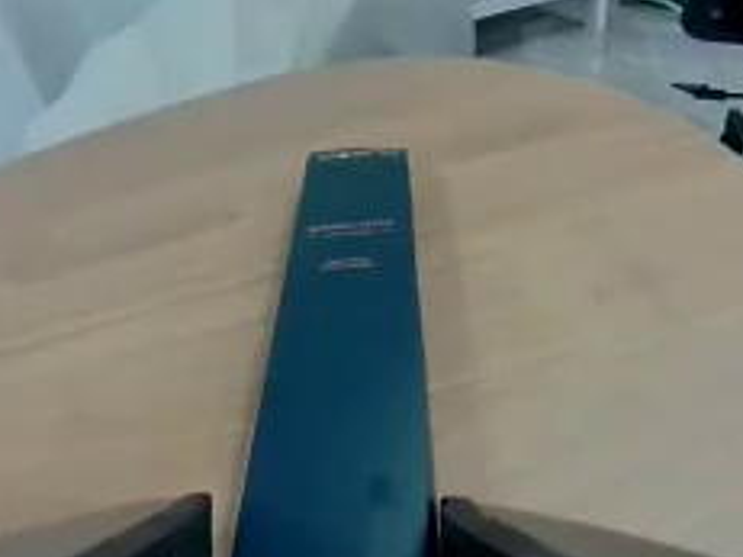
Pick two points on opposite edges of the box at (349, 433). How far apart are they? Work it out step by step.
True size ≈ 3.9 cm
Edge pixels: (252, 430), (429, 437)
Apparent size = √((429 − 252)² + (437 − 430)²) = 177 px
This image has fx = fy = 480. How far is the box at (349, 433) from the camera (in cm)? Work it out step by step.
Distance from the camera = focal length × true size ÷ apparent size = 480 × 3.9 ÷ 177 = 10.6 cm
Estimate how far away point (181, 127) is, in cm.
28.7
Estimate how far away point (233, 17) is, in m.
0.940
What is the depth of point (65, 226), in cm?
23.1
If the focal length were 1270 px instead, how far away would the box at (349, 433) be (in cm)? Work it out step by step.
Distance from the camera = focal length × true size ÷ apparent size = 1270 × 3.9 ÷ 177 = 28.0 cm
